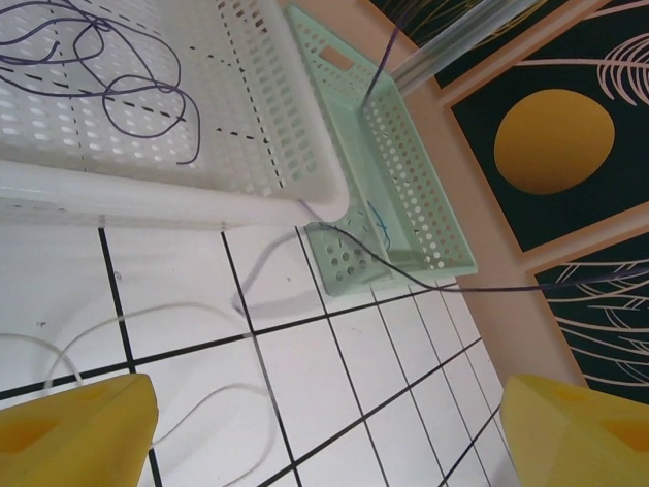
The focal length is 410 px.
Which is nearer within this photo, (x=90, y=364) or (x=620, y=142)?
(x=90, y=364)

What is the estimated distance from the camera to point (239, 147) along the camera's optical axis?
1.279ft

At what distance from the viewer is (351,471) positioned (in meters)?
0.337

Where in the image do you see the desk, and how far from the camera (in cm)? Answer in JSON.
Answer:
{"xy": [299, 386], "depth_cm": 33.4}

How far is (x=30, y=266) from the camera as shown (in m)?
0.221

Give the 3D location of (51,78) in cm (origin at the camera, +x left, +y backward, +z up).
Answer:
(18.6, -27.5, 11.2)

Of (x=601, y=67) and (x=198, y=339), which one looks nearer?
(x=198, y=339)

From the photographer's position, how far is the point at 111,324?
0.792 feet

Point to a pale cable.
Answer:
(181, 306)

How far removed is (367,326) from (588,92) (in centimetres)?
54.8

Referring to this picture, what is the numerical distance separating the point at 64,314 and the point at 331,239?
0.243 meters

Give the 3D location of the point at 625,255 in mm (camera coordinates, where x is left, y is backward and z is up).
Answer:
(-466, -626, -18)

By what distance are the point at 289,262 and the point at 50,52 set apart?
246mm

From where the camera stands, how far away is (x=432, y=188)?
1.966 ft

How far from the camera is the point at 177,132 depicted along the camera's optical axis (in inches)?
13.60

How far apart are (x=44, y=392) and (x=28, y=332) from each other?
0.104ft

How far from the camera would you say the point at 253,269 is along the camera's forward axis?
1.151 ft

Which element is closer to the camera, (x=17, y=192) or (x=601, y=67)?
(x=17, y=192)

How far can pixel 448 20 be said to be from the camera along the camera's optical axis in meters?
0.731
